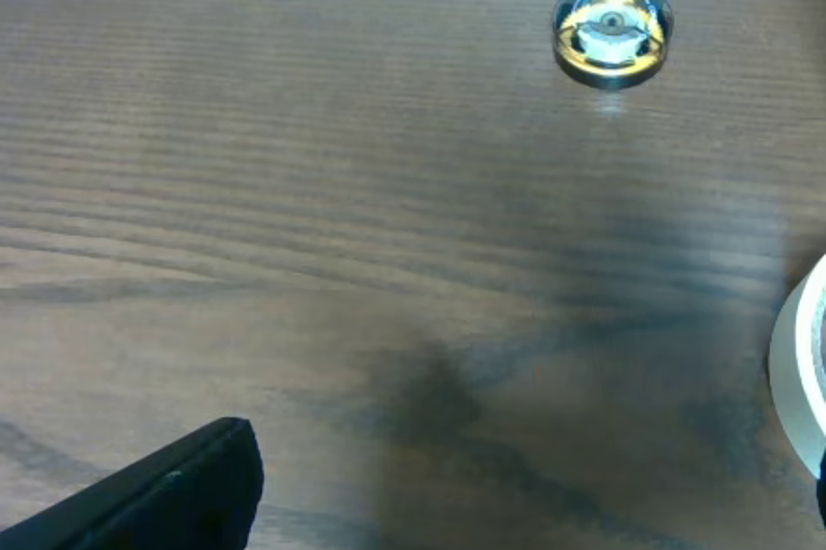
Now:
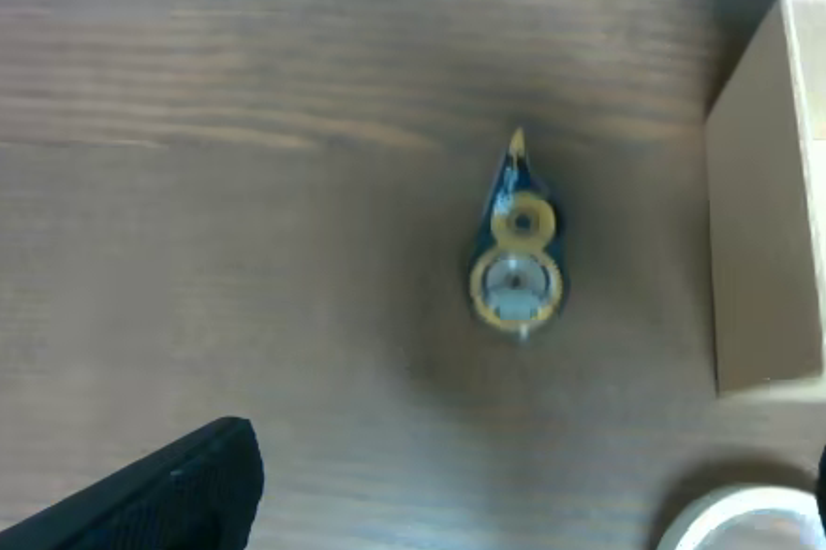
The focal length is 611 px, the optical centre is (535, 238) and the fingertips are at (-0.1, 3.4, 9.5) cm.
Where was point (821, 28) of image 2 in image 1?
out of view
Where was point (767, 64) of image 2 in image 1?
out of view
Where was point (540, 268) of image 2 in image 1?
[638, 15]
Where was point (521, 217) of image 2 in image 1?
out of view
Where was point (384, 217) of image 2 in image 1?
out of view
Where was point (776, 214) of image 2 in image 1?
out of view
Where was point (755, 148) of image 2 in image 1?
out of view
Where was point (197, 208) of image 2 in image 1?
out of view
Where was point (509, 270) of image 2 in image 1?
[605, 16]
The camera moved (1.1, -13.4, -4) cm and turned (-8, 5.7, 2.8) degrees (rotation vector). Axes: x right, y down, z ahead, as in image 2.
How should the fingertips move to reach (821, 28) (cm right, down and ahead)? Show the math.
Match in image 1: out of view, so can't triangulate
Depth ≈ 22.9 cm
Right of the camera = (x − centre x) × depth / focal length = (821 − 535) × 22.9 / 611 = 10.7 cm
Down from the camera = (y − centre y) × depth / focal length = (28 − 238) × 22.9 / 611 = -7.9 cm
Offset = (right, down, depth) − fingertips = (10.7, -7.9, 22.9) − (-0.1, 3.4, 9.5) = (10.8, -11.3, 13.4) cm
Would closing now pinch that exact spot? no
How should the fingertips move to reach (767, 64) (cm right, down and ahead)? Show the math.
Match in image 1: out of view, so can't triangulate
Depth ≈ 22.3 cm
Right of the camera = (x − centre x) × depth / focal length = (767 − 535) × 22.3 / 611 = 8.5 cm
Down from the camera = (y − centre y) × depth / focal length = (64 − 238) × 22.3 / 611 = -6.4 cm
Offset = (right, down, depth) − fingertips = (8.5, -6.4, 22.3) − (-0.1, 3.4, 9.5) = (8.6, -9.8, 12.8) cm
Would closing now pinch that exact spot? no
